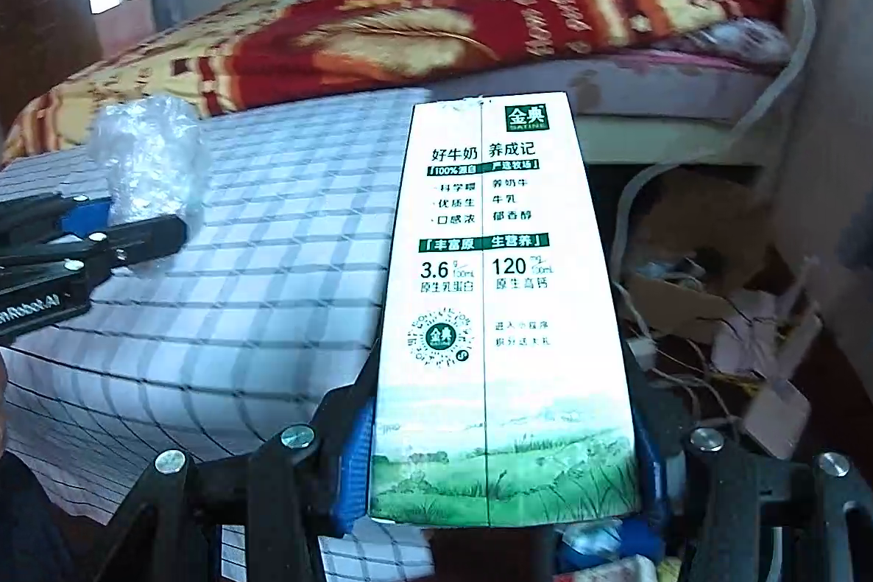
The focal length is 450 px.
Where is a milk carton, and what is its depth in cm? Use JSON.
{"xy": [503, 300], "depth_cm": 9.9}
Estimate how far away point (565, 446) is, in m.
0.078
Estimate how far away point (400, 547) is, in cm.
41.8
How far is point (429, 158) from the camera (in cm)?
12.9
